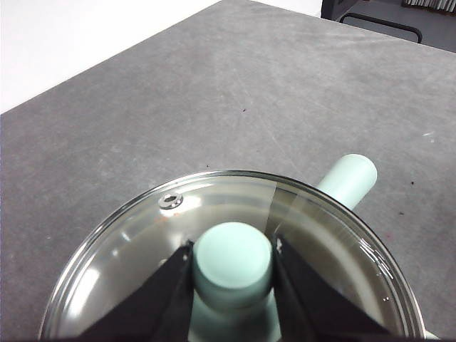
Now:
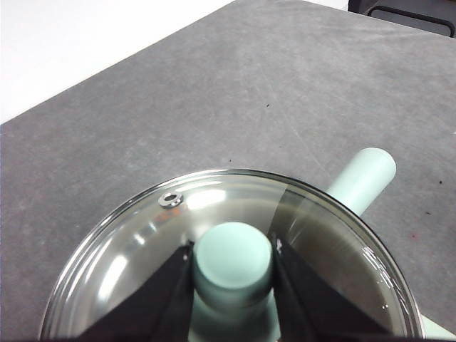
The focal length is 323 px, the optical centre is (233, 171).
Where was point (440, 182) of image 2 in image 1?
[412, 183]
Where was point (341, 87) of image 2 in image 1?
[315, 92]
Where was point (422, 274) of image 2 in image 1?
hidden
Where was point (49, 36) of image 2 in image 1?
[17, 41]
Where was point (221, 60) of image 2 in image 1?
[196, 66]
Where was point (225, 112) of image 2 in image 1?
[202, 117]
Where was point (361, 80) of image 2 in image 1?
[334, 85]
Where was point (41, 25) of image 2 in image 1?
[9, 30]
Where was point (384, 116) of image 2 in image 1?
[357, 120]
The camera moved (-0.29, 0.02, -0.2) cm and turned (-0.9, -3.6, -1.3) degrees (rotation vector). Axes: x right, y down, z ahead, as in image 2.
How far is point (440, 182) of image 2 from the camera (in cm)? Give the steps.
Match in image 1: (412, 183)
Lens distortion: small
Corrected for the turn = (412, 183) rotated by (0.9, 3.6, 1.3) degrees = (439, 183)
Disparity in x = 439 - 440 = -1 px, too small to triangulate
Depth by eye ≈ 37.1 cm
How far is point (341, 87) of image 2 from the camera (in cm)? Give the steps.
Match in image 1: (315, 92)
Lens distortion: small
Corrected for the turn = (315, 92) rotated by (0.9, 3.6, 1.3) degrees = (339, 87)
Disparity in x = 339 - 341 = -2 px, too small to triangulate
Depth by eye ≈ 49.8 cm
